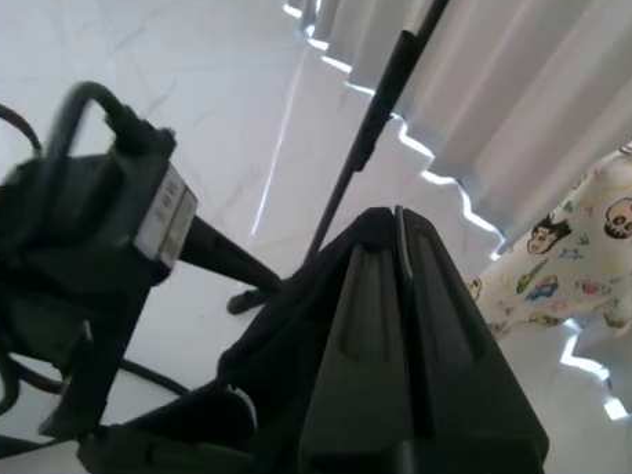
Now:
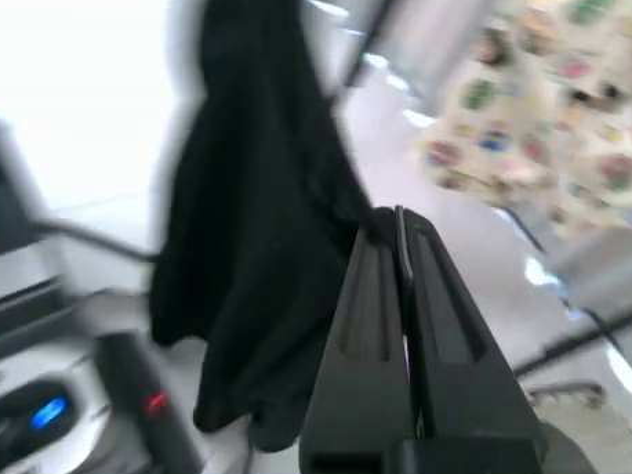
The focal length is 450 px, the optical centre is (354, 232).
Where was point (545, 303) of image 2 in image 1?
[590, 391]
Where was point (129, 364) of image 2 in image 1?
out of view
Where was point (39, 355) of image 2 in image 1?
out of view
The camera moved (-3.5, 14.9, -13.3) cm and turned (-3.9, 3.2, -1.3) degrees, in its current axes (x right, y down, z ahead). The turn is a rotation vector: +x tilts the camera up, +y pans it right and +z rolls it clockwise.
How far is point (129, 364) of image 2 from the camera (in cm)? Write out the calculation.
In image 1: out of view, so can't triangulate
Depth by eye ≈ 71.6 cm
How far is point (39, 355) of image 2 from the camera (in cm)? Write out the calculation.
In image 1: out of view, so can't triangulate
Depth by eye ≈ 49.0 cm
